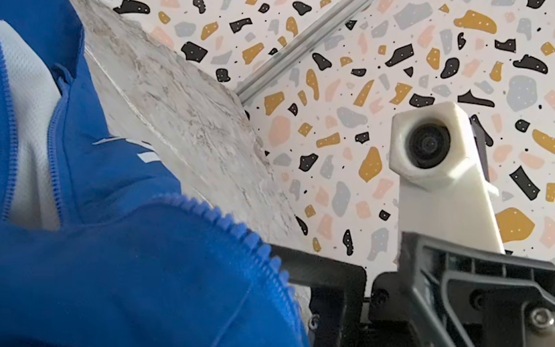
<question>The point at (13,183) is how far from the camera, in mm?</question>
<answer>295</answer>
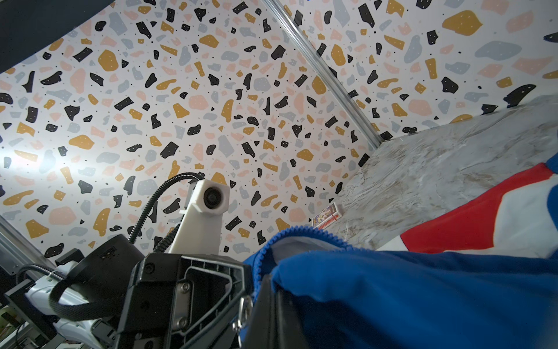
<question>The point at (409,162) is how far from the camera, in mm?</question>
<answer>495</answer>
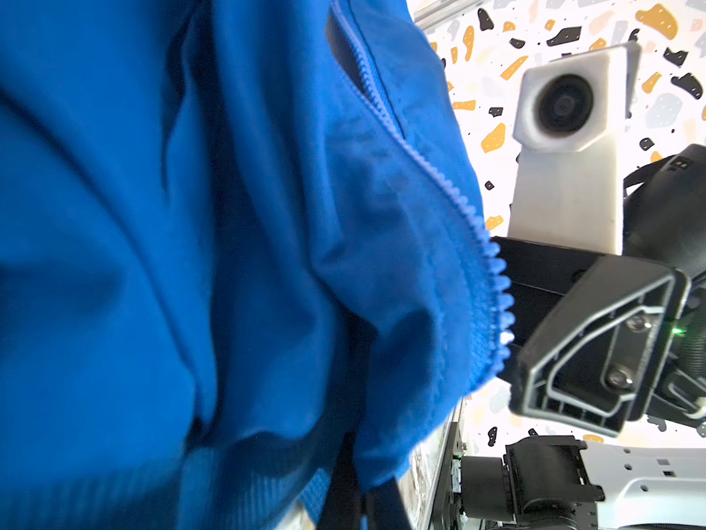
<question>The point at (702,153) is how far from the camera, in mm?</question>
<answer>164</answer>
